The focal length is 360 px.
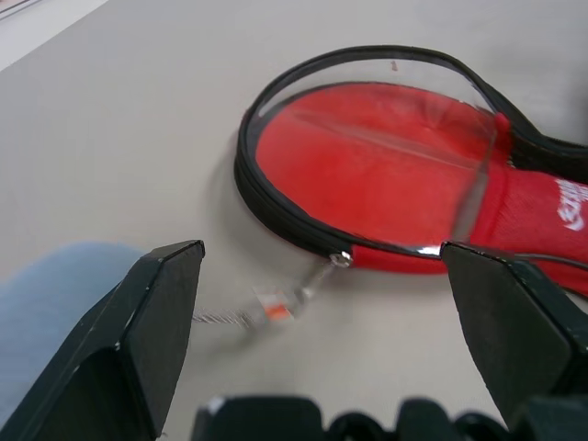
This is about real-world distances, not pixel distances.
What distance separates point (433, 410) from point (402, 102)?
0.220 metres

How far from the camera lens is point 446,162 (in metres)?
0.208

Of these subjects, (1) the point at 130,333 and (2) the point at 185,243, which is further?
(2) the point at 185,243

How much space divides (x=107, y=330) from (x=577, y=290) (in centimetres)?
18.8

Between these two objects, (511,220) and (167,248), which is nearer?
(167,248)

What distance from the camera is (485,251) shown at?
8.6cm

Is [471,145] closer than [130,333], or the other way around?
[130,333]

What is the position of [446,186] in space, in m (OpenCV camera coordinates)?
(0.083, -0.020, 0.196)

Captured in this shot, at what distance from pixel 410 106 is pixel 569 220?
117 millimetres

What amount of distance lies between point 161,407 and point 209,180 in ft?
0.559

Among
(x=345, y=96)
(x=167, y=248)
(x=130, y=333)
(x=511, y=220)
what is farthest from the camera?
(x=345, y=96)

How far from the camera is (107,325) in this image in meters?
0.061

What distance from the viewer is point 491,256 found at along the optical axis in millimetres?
80

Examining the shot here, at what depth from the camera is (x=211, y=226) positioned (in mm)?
204

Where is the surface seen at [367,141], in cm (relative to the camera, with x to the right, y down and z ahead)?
(4.4, -4.9, 22.0)

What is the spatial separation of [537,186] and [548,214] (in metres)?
0.017

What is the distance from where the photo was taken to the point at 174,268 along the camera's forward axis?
79 mm

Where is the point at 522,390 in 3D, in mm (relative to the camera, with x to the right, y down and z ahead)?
(44, 32, 69)

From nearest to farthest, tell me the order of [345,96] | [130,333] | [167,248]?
[130,333] < [167,248] < [345,96]

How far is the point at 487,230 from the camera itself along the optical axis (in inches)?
6.78

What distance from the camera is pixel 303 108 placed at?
0.239m

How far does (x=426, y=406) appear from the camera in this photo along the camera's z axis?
0.059 metres

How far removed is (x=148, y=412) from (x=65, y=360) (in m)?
0.018
